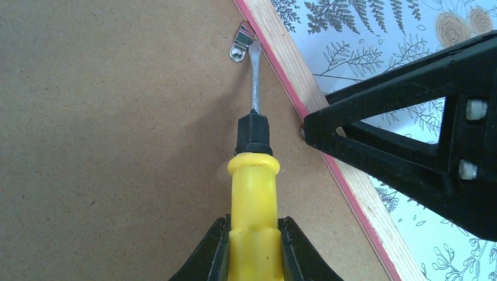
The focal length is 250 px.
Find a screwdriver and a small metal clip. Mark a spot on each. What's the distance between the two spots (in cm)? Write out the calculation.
Screwdriver: at (254, 242), depth ≈ 7.3 cm
Small metal clip: at (245, 34), depth ≈ 12.7 cm
Difference in the image plane ≈ 8.2 cm
Depth difference = 12.7 − 7.3 = 5.4 cm
Total distance = √(difference in the image plane² + depth difference²) = √(8.2² + 5.4²) = 9.8 cm
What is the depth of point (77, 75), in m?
0.101
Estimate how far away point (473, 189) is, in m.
0.084
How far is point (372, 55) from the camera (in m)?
0.171
